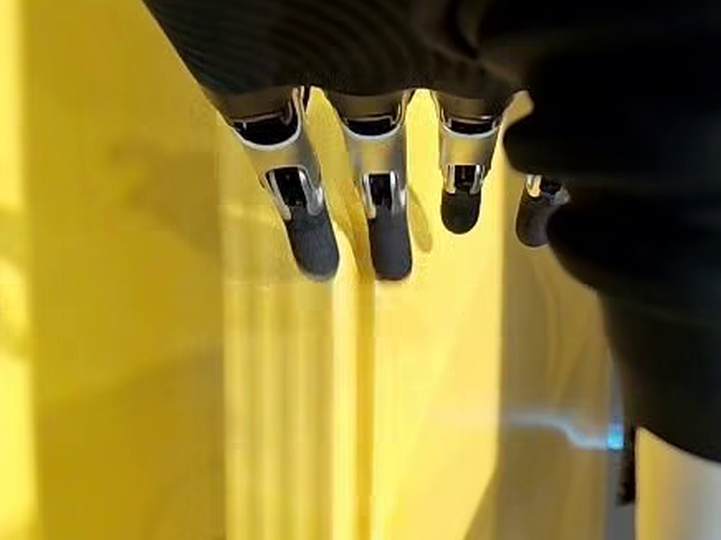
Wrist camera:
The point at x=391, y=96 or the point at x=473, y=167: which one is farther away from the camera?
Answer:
point at x=473, y=167
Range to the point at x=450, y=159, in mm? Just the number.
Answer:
148
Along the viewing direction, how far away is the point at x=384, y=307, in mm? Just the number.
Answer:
168
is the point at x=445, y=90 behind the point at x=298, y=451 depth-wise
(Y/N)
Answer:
N
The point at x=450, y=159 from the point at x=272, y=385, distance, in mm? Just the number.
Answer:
86
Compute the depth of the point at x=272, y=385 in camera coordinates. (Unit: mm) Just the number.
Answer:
160
